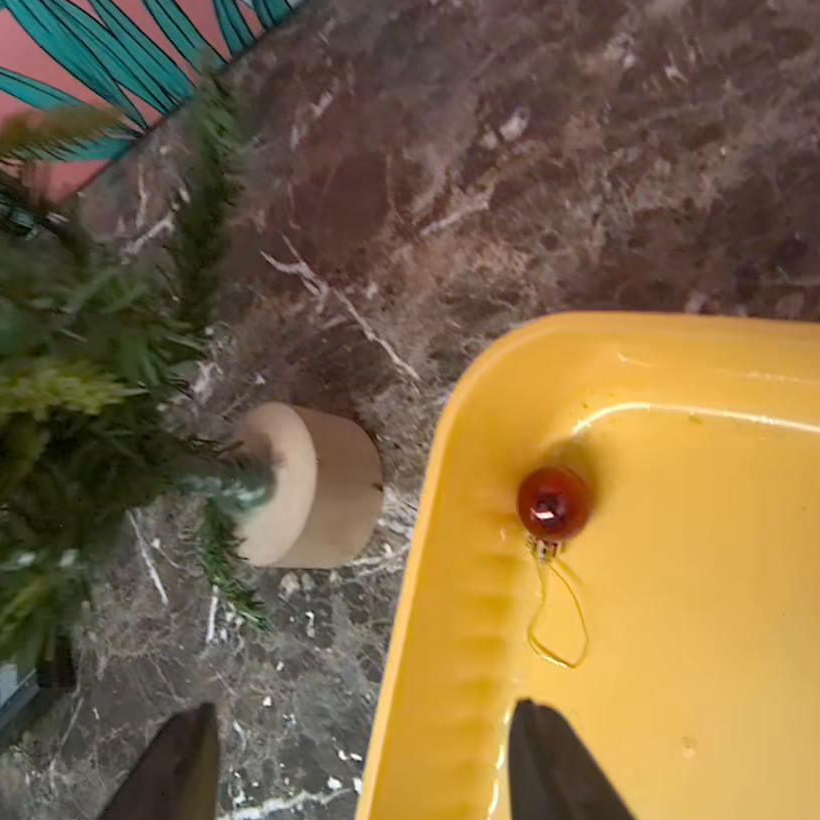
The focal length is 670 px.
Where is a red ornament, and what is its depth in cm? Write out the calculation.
Pixel: (552, 501)
Endpoints: (517, 505), (591, 505)
Span in pixels = 591 − 517 = 74 px
Real span ≈ 2.7 cm
Depth = focal length × real span / span in pixels = 670 × 2.7 / 74 = 24.4 cm
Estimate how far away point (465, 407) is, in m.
0.244
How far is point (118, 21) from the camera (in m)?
0.549
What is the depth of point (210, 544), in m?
0.332
